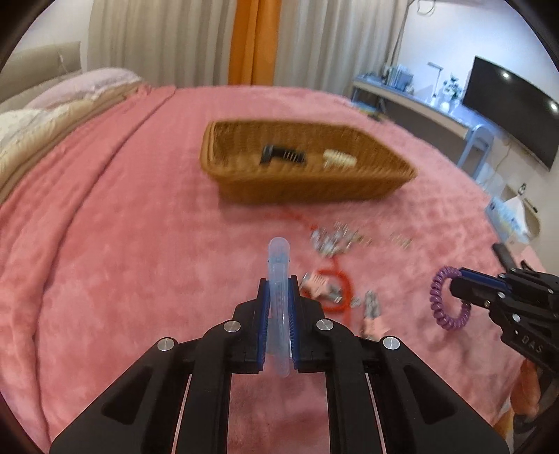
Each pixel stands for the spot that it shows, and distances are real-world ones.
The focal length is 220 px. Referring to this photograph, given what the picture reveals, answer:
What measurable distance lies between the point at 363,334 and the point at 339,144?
338 millimetres

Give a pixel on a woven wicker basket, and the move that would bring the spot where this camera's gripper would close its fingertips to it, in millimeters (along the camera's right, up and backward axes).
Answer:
(314, 184), offset (39, 86, -101)

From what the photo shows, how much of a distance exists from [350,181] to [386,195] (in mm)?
102

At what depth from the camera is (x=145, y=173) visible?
27.8cm

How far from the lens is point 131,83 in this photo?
2.389ft

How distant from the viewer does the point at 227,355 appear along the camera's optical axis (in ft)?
0.212

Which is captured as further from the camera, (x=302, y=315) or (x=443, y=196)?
(x=443, y=196)

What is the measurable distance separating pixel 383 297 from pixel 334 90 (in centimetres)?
225.8

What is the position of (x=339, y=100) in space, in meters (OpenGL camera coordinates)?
(0.353, 0.779, -1.076)

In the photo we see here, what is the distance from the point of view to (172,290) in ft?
0.515

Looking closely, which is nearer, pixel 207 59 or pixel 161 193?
pixel 161 193

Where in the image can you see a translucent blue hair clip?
(277,265)

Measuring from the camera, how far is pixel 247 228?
220 millimetres

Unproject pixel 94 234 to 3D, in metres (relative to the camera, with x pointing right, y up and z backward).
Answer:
(-0.213, -0.003, -0.179)

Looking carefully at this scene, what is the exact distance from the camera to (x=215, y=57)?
1.302 m

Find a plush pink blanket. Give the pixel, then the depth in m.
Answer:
(104,244), 0.173 m

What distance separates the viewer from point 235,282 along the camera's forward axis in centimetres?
17.3

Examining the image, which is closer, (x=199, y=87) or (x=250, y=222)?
(x=250, y=222)

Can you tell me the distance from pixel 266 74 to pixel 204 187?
1.867m

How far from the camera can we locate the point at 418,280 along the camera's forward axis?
194mm
